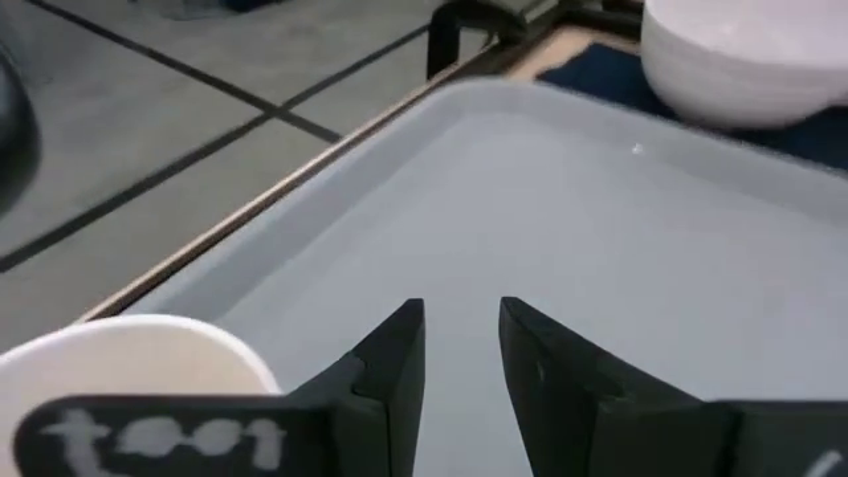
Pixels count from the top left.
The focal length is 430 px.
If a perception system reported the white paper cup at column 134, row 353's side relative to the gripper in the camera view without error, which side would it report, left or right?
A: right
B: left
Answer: B
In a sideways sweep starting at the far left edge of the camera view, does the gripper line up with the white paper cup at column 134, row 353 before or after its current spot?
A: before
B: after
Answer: A
